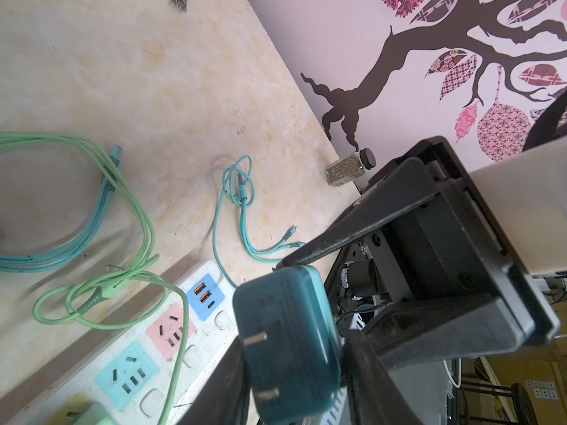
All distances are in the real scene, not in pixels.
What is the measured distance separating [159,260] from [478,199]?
0.29m

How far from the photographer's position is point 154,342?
0.766 ft

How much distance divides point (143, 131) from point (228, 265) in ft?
0.62

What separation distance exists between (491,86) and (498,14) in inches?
4.63

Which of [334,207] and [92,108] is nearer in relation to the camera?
[92,108]

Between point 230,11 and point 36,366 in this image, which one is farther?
point 230,11

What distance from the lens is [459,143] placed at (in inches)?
21.83

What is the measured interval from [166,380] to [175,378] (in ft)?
0.10

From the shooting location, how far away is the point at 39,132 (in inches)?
9.51

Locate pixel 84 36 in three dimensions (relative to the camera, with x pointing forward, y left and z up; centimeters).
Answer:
(29.9, 23.3, 19.4)

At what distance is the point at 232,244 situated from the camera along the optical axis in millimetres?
353

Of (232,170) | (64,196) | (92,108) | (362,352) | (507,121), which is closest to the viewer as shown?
(362,352)

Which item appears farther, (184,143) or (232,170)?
(232,170)

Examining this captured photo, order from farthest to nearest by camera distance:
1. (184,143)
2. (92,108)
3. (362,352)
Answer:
(184,143) > (92,108) > (362,352)

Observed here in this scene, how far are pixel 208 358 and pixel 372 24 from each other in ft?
2.15

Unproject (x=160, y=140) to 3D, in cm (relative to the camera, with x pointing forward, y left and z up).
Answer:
(32.5, 15.6, 8.7)

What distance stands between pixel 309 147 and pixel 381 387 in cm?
52.7

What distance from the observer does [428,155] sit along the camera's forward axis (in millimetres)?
128

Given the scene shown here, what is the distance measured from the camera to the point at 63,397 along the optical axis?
188 millimetres

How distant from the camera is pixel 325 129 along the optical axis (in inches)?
27.71

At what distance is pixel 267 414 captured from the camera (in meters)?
0.08

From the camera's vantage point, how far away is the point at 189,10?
428mm

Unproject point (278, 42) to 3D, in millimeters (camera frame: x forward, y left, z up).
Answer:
(652, 11, 425)
